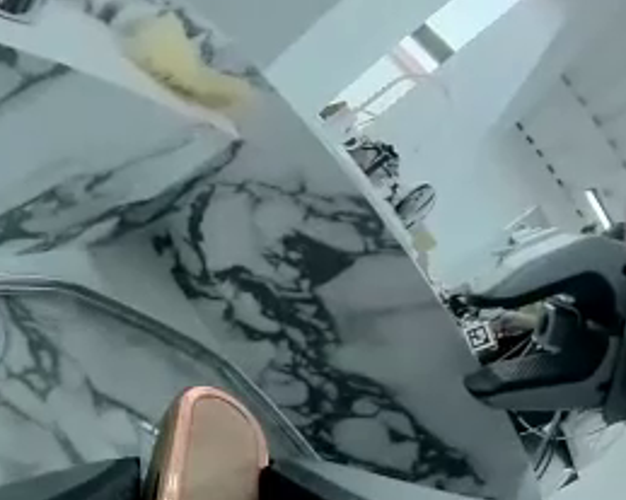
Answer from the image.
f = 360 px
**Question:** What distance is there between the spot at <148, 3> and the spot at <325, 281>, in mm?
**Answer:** around 225mm

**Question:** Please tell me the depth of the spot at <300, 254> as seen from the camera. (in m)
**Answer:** around 0.28m

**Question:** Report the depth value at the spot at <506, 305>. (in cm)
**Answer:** around 21cm

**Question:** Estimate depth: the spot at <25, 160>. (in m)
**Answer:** around 0.13m

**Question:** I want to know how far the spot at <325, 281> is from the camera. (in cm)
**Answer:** around 27cm

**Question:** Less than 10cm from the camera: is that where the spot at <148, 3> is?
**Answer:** no

